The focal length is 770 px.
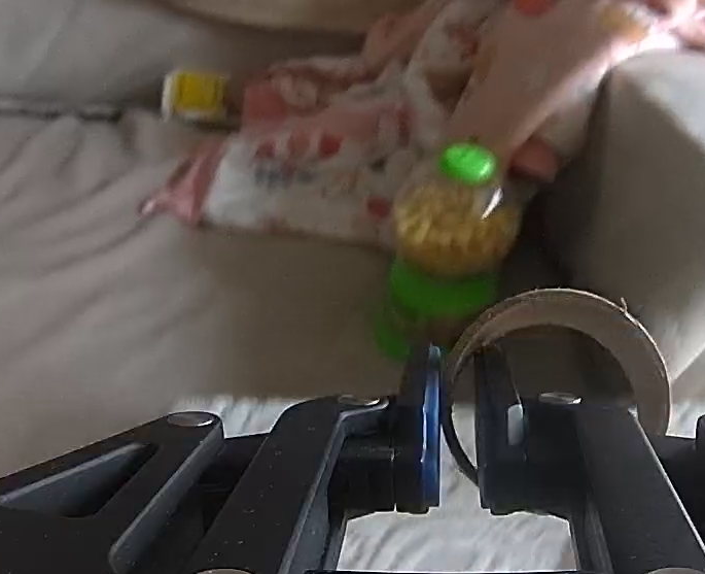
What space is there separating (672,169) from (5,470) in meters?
0.438

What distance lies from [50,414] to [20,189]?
0.988ft

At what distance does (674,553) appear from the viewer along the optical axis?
0.213 feet

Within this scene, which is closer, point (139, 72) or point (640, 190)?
point (640, 190)

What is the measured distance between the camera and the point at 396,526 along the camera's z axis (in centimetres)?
32.4

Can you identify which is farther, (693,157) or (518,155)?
(518,155)

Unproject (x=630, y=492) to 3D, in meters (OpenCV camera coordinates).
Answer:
(0.029, 0.023, 0.076)

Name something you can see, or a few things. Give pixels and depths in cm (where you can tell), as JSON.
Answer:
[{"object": "green-capped jar", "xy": [452, 235], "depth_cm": 48.7}, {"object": "tape roll", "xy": [566, 338]}]

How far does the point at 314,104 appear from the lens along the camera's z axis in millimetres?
776

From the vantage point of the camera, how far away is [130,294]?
0.573m

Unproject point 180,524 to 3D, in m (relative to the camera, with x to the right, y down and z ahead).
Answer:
(-0.020, 0.027, 0.083)

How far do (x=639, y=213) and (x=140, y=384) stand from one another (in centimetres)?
33.7

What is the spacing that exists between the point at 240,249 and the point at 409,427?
0.538 m

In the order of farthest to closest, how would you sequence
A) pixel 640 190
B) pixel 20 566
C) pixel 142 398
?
pixel 142 398 → pixel 640 190 → pixel 20 566

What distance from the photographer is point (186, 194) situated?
680mm

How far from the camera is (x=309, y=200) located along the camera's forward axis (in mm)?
669

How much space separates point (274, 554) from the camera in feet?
0.230

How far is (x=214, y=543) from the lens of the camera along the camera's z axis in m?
0.072
